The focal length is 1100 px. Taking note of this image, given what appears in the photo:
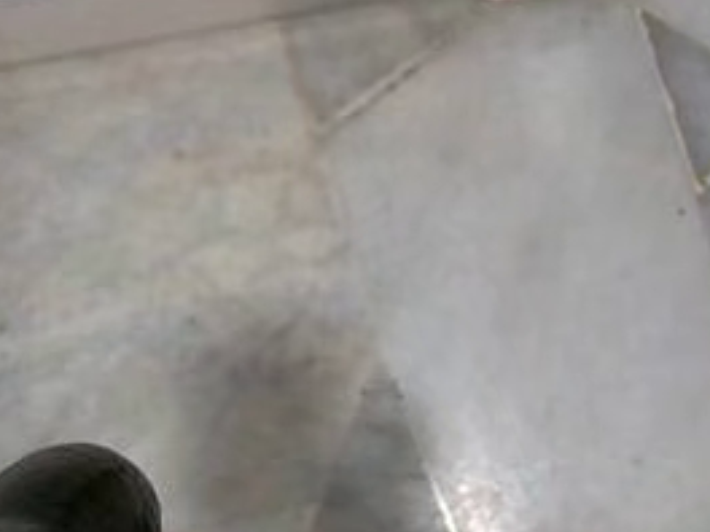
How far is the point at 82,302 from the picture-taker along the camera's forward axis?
0.666 metres

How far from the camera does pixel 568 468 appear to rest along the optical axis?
0.635 meters

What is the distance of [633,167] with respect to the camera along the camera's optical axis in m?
0.665

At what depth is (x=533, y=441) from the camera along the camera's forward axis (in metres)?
0.639

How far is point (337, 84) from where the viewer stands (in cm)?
68.1

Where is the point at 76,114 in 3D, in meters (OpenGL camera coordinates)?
(-0.166, 0.089, -0.685)

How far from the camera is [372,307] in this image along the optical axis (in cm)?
65.8

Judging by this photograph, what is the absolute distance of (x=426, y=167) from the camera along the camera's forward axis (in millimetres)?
671

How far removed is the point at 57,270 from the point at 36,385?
70 millimetres

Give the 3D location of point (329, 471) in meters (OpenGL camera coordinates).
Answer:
(-0.015, -0.121, -0.641)

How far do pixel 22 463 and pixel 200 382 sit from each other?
565 millimetres

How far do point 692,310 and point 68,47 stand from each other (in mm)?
400

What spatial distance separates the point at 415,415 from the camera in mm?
645

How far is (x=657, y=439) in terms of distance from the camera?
2.087ft

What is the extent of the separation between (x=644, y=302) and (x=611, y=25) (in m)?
0.169

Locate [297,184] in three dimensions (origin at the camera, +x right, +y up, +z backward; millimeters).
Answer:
(-34, 48, -672)

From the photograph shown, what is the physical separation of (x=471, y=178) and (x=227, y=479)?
0.231 m

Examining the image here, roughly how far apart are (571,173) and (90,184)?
28.8 centimetres
